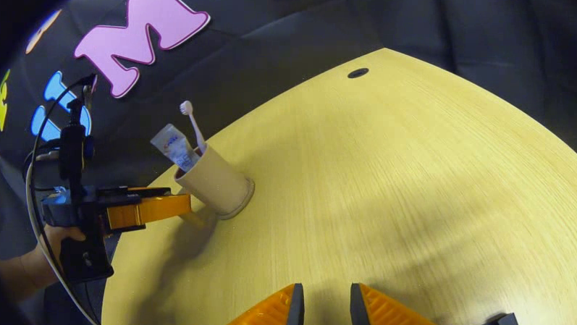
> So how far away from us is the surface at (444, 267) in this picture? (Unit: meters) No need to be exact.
0.13 meters
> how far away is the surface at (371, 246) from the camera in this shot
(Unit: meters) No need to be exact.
0.19 meters
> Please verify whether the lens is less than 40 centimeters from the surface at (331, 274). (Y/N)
Y
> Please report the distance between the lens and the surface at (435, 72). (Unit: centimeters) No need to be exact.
33 centimeters
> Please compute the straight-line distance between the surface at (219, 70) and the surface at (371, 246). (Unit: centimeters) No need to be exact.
59 centimeters
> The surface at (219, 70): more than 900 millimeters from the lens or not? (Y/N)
N
